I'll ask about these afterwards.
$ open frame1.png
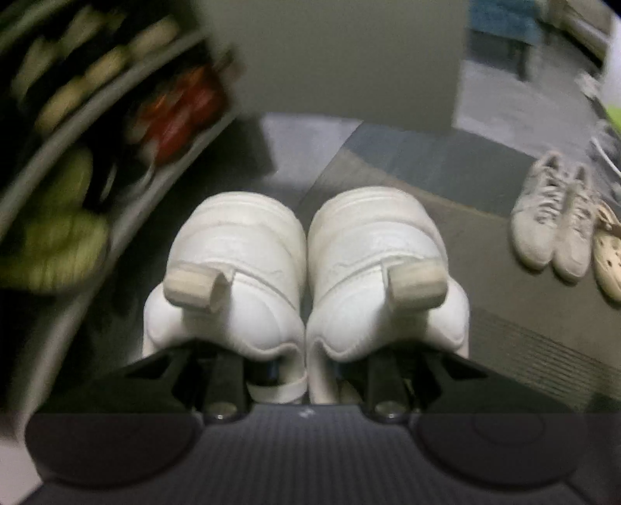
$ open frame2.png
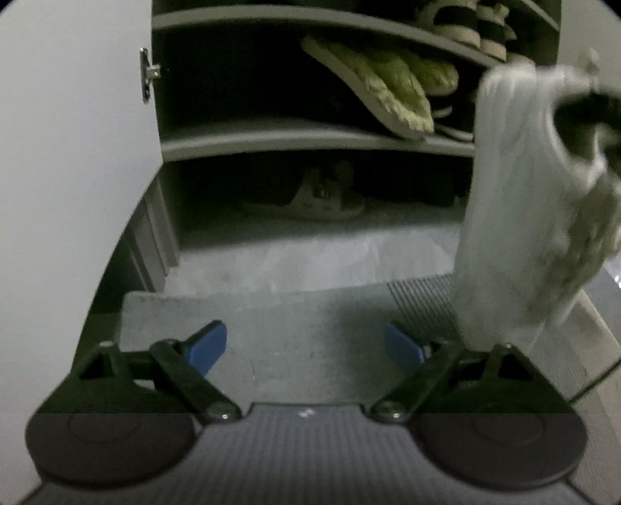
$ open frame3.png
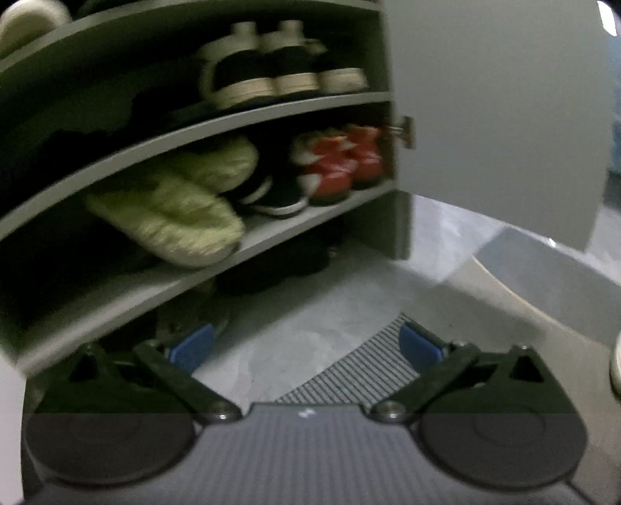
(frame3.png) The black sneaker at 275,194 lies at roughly 43 centimetres from the camera.
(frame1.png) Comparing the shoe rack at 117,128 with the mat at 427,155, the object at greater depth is the mat.
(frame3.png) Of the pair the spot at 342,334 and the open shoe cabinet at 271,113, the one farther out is the spot at 342,334.
